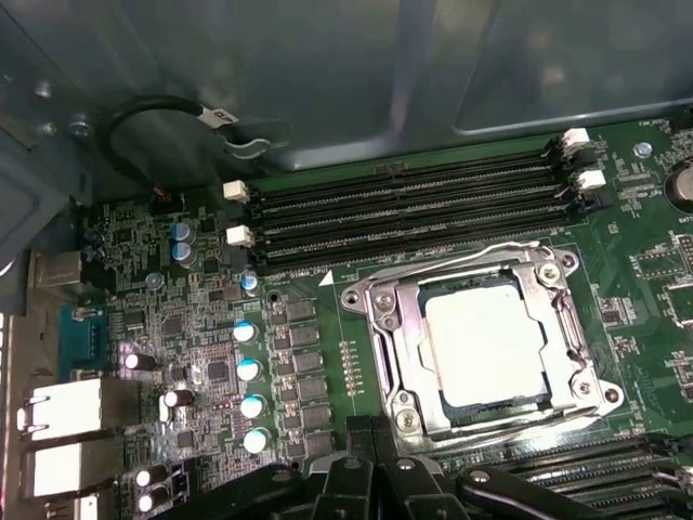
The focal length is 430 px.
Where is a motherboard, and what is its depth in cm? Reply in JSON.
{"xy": [258, 341], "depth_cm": 17.6}
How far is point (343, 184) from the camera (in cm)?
19.2
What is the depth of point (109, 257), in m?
0.19
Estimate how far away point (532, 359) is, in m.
0.17
